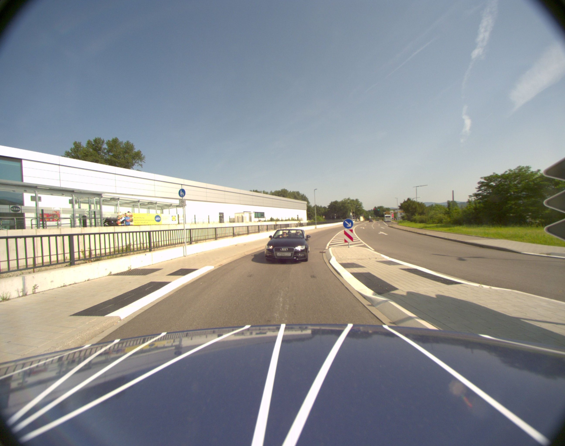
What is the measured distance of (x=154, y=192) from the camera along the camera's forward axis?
84.8 feet

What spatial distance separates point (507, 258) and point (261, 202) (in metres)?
41.5

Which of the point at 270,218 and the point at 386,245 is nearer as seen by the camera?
the point at 386,245

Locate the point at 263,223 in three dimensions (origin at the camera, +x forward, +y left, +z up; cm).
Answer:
(4020, 400, 42)

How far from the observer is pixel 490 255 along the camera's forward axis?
1006 centimetres

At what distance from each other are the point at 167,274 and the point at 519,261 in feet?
47.1

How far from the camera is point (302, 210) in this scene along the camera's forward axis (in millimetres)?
68815

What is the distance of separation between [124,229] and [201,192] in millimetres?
17609

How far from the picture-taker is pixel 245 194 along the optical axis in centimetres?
4196

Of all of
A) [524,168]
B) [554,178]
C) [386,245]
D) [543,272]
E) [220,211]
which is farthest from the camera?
[220,211]

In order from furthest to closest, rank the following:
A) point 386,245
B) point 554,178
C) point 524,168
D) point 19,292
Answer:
point 524,168 > point 386,245 > point 19,292 > point 554,178

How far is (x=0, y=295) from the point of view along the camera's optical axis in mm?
4042

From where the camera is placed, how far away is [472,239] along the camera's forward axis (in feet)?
51.5

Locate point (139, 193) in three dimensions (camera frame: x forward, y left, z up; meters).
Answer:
(24.32, 17.63, 3.90)

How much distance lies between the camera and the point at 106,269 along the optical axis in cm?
606

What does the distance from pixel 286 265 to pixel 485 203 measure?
32.2m

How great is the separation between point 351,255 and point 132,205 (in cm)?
2570

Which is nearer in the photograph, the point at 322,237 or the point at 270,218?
the point at 322,237

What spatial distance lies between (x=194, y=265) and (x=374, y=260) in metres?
7.51

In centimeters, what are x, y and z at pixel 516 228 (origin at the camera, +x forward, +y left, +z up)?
(1913, -2246, -33)

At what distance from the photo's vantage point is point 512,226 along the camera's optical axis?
2317 cm

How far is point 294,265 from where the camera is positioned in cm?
827

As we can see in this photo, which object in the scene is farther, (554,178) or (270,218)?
(270,218)
